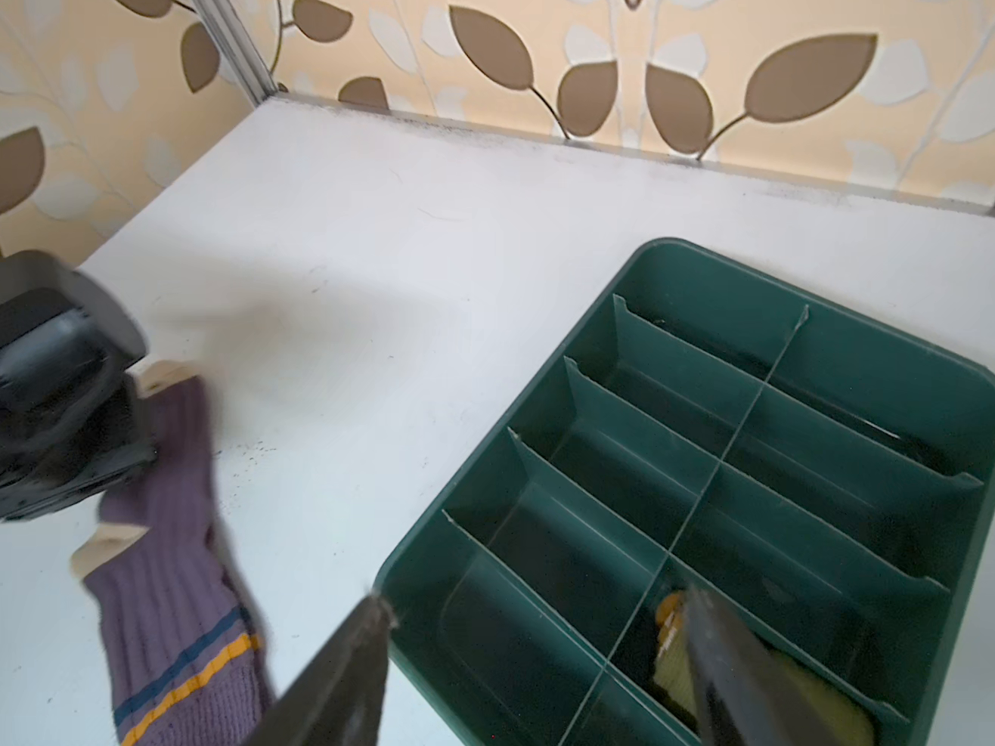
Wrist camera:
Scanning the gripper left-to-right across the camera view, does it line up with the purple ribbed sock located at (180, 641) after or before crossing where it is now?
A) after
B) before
B)
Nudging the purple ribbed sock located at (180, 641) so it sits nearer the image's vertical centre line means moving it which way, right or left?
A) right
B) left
A)
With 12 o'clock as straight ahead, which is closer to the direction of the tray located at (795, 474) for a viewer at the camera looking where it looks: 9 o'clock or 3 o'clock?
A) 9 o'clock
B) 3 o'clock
B)
